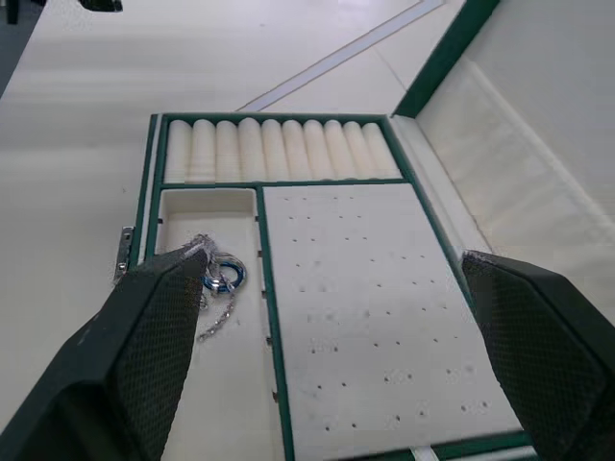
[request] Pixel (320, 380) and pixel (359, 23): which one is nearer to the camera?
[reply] pixel (320, 380)
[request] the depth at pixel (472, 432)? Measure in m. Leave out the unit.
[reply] 0.142
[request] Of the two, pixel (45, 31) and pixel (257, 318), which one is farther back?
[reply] pixel (45, 31)
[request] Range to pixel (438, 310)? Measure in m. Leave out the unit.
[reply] 0.175
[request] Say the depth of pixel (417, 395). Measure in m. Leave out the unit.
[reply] 0.149
